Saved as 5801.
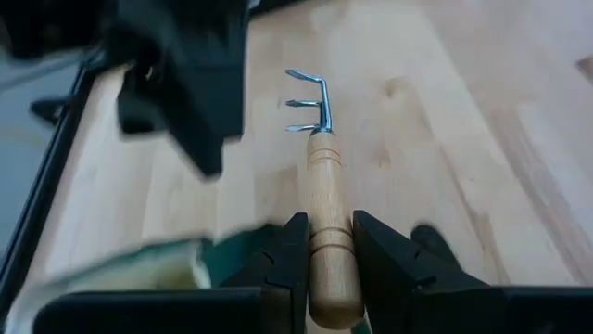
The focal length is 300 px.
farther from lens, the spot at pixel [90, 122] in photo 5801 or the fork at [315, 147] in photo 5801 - The spot at pixel [90, 122] in photo 5801.
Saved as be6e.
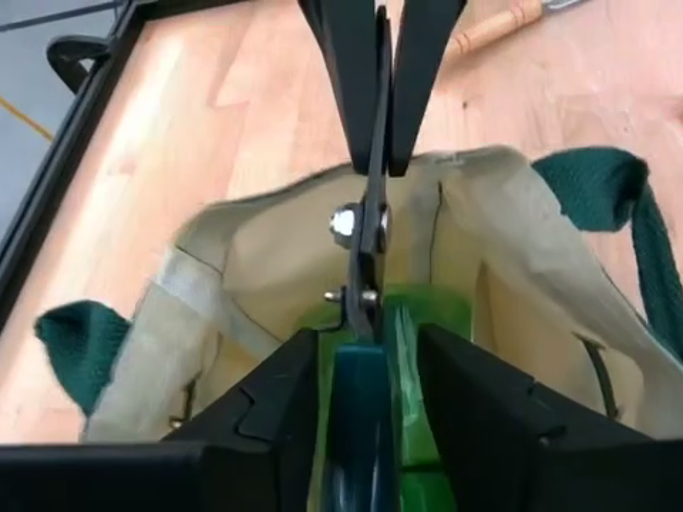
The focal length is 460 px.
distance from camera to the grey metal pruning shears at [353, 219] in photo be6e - 93 mm.
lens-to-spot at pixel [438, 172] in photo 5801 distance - 268 mm.
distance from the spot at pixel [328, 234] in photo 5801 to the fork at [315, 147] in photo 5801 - 48 mm.
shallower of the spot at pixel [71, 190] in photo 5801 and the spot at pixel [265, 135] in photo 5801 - The spot at pixel [265, 135] in photo 5801.
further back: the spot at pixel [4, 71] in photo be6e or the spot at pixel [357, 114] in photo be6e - The spot at pixel [4, 71] in photo be6e.
